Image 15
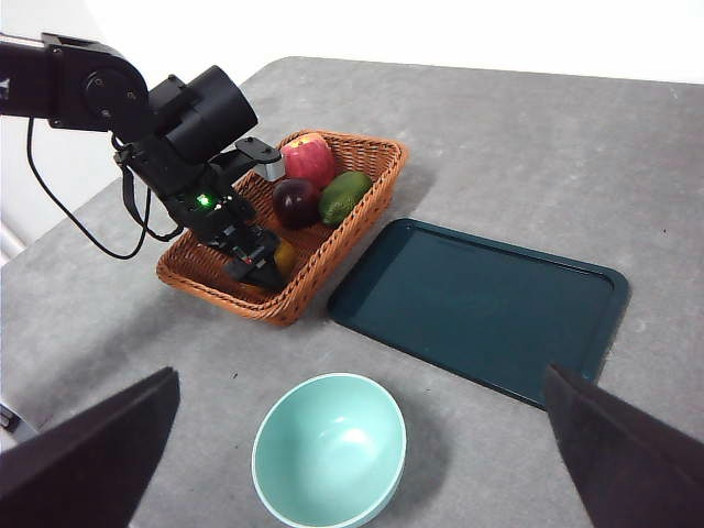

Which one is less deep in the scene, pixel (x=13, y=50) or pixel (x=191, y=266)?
pixel (x=13, y=50)
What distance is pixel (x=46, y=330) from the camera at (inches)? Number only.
24.3
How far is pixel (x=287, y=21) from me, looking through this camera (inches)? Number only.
38.6
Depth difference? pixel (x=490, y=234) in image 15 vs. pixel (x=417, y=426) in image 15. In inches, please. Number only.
5.3
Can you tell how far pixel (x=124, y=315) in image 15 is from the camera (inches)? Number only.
23.8
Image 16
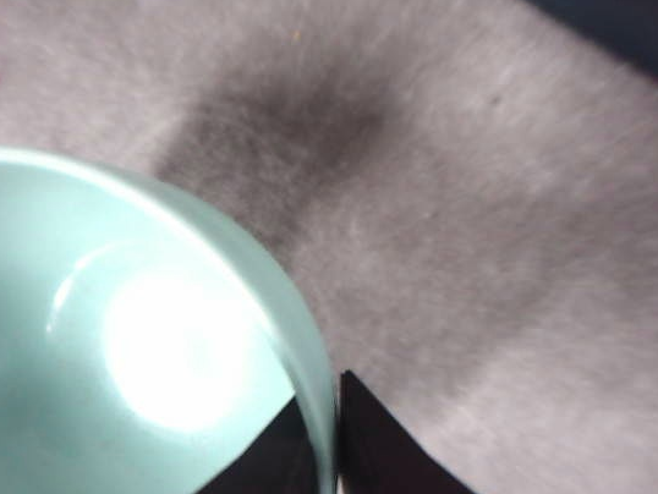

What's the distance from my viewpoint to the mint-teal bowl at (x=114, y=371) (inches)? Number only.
6.5
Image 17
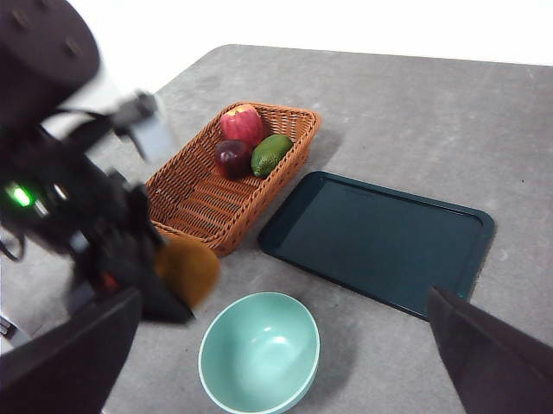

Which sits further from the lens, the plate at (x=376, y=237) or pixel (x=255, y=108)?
pixel (x=255, y=108)
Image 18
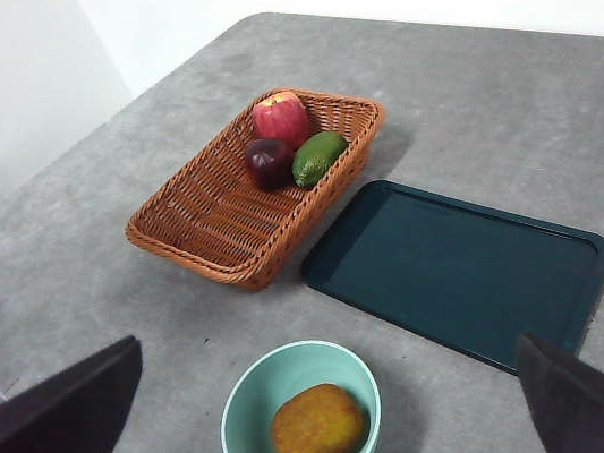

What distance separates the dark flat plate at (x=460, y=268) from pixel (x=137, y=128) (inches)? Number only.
23.1
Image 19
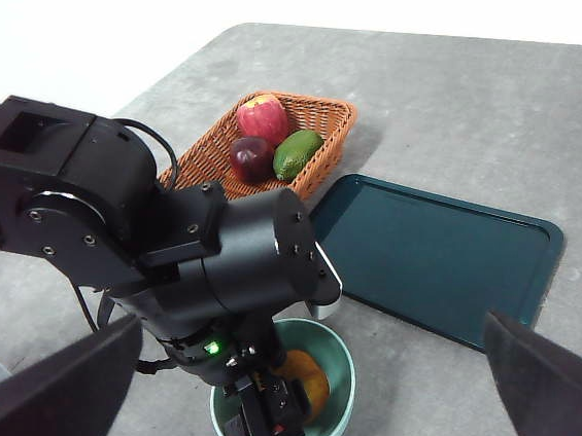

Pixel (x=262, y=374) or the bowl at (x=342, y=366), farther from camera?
bowl at (x=342, y=366)
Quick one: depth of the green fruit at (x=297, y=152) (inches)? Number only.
22.8
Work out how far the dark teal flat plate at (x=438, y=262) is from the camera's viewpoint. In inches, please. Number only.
18.8
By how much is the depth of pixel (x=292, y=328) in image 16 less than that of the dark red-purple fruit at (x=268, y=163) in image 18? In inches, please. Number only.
19.5
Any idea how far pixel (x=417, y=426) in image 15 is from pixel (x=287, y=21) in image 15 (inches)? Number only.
33.5
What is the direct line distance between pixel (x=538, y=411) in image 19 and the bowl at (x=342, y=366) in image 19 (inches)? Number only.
12.0
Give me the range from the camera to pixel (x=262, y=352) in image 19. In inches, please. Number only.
12.9
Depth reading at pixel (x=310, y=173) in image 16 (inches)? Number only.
6.6
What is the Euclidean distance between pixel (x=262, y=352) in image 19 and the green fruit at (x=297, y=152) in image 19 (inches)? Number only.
12.1
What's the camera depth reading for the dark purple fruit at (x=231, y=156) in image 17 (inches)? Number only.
23.2
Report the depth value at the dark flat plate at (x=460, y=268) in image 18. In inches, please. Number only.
19.2
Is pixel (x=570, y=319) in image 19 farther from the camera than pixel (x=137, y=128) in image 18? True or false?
false
